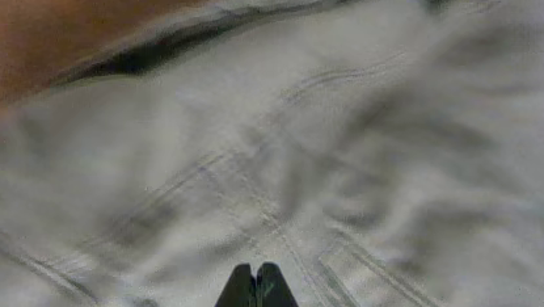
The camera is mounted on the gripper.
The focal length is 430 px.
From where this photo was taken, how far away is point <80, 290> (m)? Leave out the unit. 0.156
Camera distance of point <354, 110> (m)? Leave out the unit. 0.180
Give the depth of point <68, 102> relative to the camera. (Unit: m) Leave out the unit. 0.151
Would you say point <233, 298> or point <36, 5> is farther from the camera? point <36, 5>
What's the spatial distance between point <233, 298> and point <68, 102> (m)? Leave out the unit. 0.109
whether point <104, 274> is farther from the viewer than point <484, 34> no
